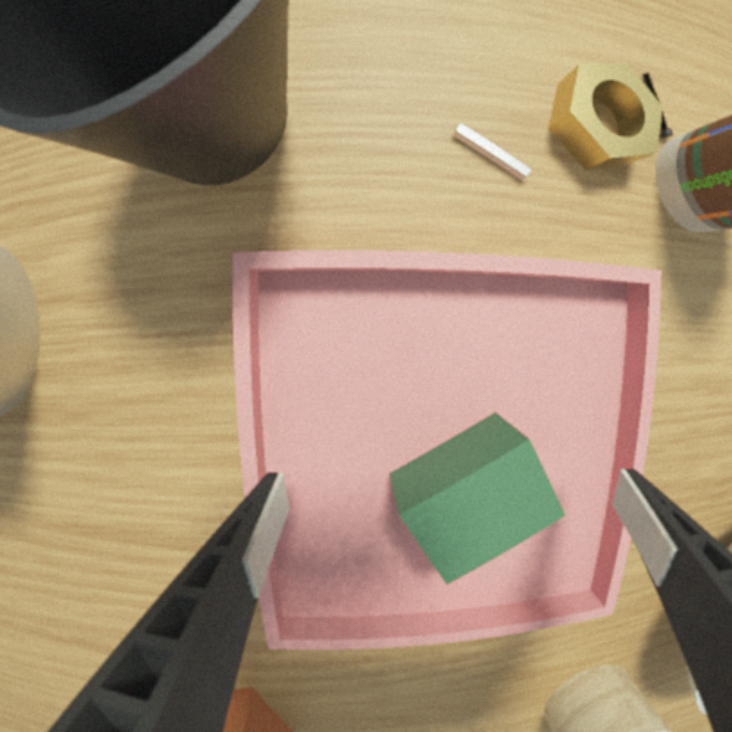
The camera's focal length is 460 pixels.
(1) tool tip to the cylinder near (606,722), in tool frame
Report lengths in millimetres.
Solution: 82 mm right; 140 mm down; 18 mm back
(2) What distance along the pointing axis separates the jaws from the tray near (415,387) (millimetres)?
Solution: Approximately 40 mm
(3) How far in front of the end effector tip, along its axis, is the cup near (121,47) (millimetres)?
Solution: Approximately 14 mm
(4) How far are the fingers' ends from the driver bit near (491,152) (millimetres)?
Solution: Approximately 118 mm
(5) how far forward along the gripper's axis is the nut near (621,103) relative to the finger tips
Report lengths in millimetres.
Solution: Approximately 70 mm
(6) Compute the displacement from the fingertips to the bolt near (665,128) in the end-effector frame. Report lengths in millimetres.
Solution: 96 mm right; 122 mm up; 77 mm forward
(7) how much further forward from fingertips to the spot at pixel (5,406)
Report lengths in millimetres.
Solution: Approximately 9 mm
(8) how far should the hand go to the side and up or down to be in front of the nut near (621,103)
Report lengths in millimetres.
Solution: 71 mm right; 128 mm up
